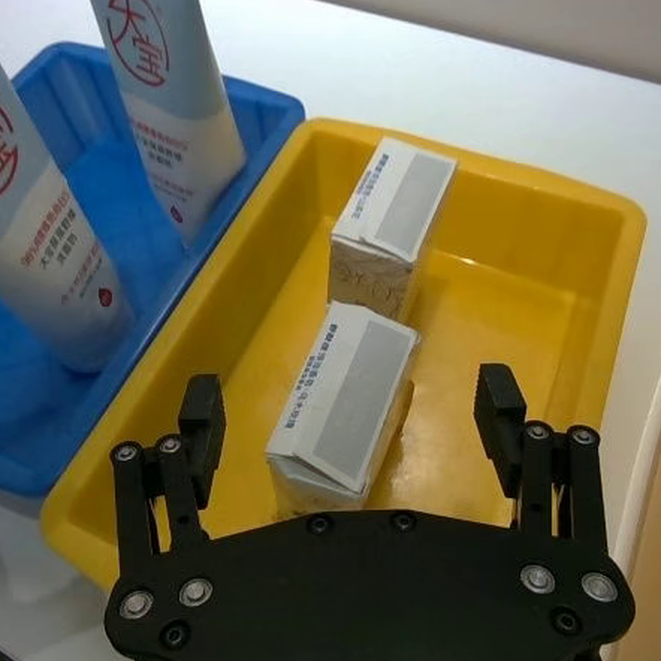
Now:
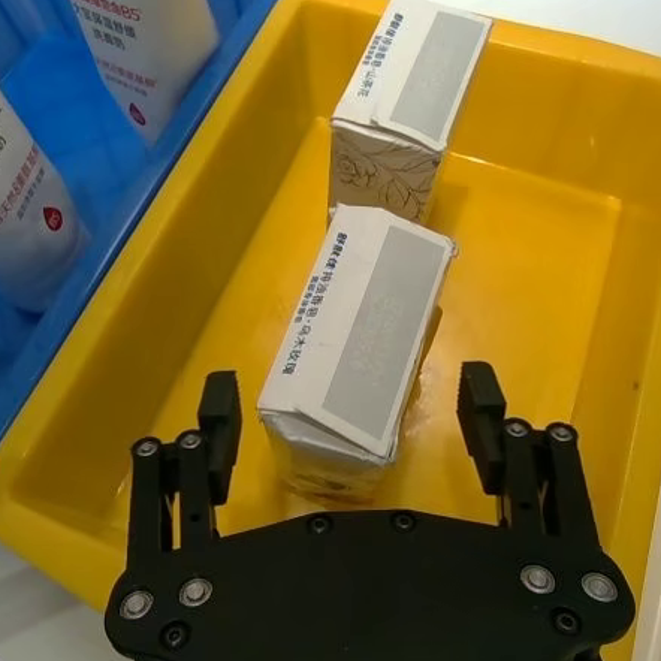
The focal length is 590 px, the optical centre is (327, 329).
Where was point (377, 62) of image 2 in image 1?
[367, 191]
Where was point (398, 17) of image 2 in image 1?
[385, 157]
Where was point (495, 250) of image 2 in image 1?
[468, 333]
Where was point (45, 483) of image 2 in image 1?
[92, 511]
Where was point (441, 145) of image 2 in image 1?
[413, 258]
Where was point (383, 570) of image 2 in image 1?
on the gripper
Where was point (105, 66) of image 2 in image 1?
[154, 178]
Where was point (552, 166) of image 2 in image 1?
[517, 265]
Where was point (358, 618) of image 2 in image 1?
on the gripper
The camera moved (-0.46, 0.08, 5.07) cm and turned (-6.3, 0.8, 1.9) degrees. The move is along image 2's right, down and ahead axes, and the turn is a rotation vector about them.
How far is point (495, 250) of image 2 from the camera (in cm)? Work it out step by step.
Same point in image 1: (468, 333)
Lens distortion: small
With the camera's turn undone = (468, 333) rotated by (6.3, -0.8, -1.9) degrees = (459, 263)
Shift in x = 459 - 495 = -36 px
Pixels from centre = 459 - 327 = 132 px
Depth = (focal length · move right - pixels from centre · move ahead) / shift = (590 · (-0.46) - 132 · 5.07) / (-36) = (-271.4 - 669.24) / (-36) = -940.64 / (-36) = 26.1 cm
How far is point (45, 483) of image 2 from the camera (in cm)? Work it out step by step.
Same point in image 1: (92, 511)
Lens distortion: small
With the camera's turn undone = (92, 511) rotated by (6.3, -0.8, -1.9) degrees = (94, 450)
Shift in x = 94 - 45 = 49 px
Pixels from centre = 94 - 327 = -233 px
Depth = (focal length · move right - pixels from centre · move ahead) / shift = (590 · (-0.46) - (-233) · 5.07) / 49 = (-271.4 - (-1181.31)) / 49 = 909.91 / 49 = 18.6 cm
